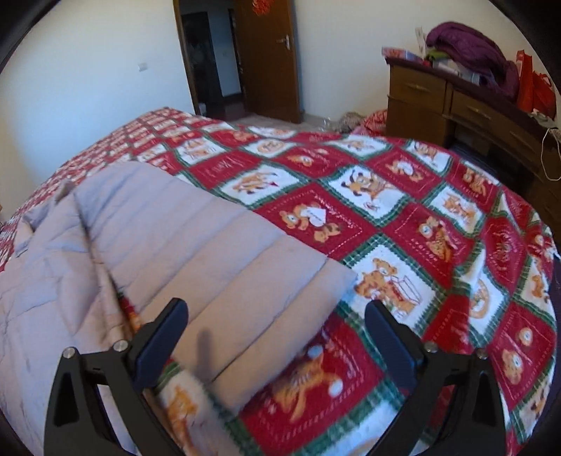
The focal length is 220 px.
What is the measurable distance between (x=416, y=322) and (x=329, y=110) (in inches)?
82.33

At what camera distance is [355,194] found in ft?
0.755

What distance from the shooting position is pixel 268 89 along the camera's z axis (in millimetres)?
2048

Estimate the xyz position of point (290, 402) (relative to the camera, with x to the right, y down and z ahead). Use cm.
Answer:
(1.1, 10.0, 10.4)

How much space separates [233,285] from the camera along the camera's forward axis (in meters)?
0.151

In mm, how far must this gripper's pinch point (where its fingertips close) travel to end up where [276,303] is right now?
12

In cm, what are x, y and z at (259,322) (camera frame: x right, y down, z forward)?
(-0.9, 5.3, 13.0)

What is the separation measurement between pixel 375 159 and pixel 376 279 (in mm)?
196

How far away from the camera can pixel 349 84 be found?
1365mm

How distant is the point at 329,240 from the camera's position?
191mm

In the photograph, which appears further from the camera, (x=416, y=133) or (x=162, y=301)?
(x=416, y=133)

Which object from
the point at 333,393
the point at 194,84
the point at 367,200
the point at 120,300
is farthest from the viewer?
the point at 194,84

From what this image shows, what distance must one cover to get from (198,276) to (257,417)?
0.111m

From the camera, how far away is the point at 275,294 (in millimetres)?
144

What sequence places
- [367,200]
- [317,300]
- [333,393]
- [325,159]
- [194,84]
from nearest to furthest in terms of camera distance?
[333,393], [317,300], [367,200], [325,159], [194,84]

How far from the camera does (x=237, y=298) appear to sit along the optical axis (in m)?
0.143

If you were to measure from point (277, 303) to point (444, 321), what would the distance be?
136 millimetres

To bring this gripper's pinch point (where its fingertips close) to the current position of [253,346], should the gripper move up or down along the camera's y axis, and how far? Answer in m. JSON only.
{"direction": "down", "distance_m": 0.029}

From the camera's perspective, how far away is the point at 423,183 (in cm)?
23.7

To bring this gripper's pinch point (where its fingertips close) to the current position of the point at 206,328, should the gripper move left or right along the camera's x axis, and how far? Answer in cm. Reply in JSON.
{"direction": "left", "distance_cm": 4.5}

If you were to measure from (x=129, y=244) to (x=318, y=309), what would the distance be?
0.691ft

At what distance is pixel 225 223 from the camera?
0.192 metres

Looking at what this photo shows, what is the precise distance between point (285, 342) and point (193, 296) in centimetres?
7.4

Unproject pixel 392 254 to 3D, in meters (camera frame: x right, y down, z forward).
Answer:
(0.108, 0.014, 0.174)

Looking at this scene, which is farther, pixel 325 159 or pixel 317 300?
pixel 325 159

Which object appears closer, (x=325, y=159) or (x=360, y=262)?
(x=360, y=262)

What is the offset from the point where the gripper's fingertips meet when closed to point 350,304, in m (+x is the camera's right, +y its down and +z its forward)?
(0.057, 0.012, 0.020)
